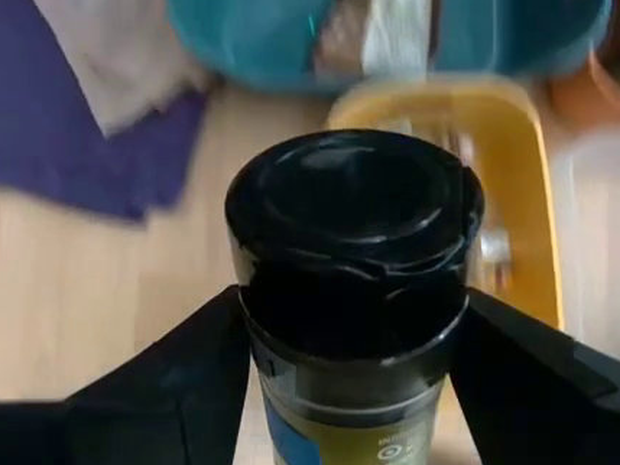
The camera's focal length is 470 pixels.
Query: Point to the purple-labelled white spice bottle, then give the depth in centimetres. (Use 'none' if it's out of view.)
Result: none
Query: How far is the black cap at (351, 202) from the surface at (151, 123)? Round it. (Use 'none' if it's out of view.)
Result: ~23cm
